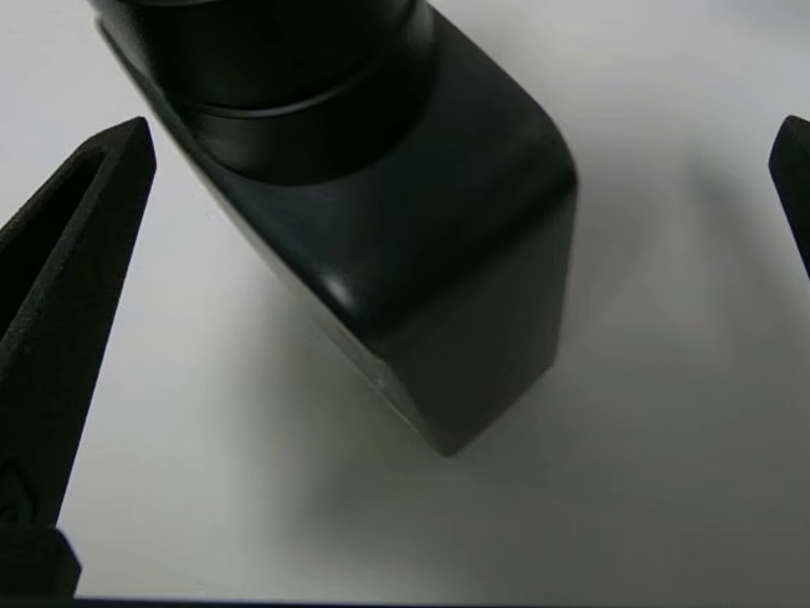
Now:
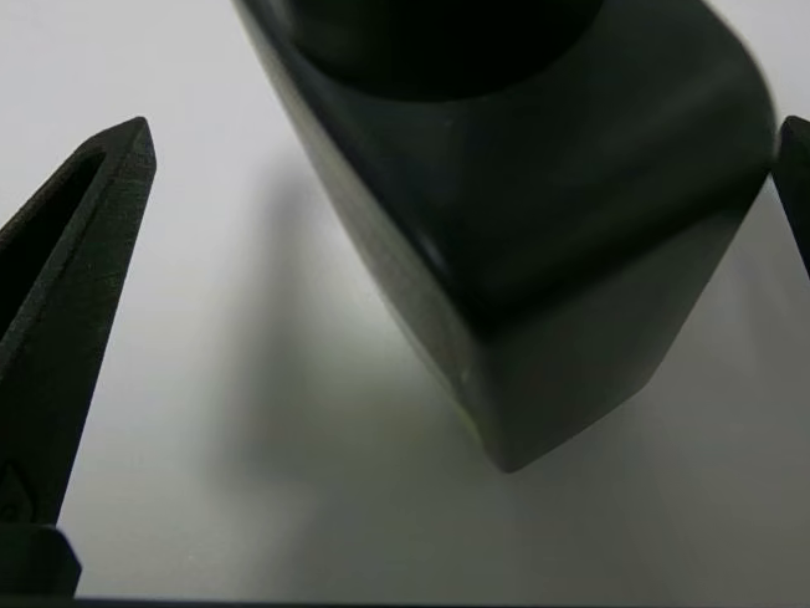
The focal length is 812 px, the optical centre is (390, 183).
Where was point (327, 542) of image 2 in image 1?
[305, 543]
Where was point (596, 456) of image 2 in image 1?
[523, 428]
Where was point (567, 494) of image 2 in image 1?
[502, 464]
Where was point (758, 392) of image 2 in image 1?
[648, 351]
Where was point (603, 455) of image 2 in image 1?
[528, 426]
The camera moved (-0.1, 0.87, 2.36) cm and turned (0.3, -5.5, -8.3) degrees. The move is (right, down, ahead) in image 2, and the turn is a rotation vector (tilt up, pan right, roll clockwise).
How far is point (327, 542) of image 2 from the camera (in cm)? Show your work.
In image 1: (305, 543)
Lens distortion: small
With the camera's turn undone = (305, 543) rotated by (-0.3, 5.5, 8.3) degrees = (332, 535)
Disparity in y = 535 - 542 = -7 px, too small to triangulate
Estimated depth ≈ 15.4 cm
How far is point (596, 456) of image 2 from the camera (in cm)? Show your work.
In image 1: (523, 428)
Lens distortion: small
With the camera's turn undone = (523, 428) rotated by (-0.3, 5.5, 8.3) degrees = (566, 460)
Disparity in x = 566 - 596 = -30 px
Pixels from centre = 566 - 390 = 176 px
Depth = (focal length × move right - pixels from centre × move ahead) / disparity = (812 × (-0.1) - 176 × 2.36) / (-30) = (-81.2 - 415.36) / (-30) = -496.56 / (-30) = 16.6 cm
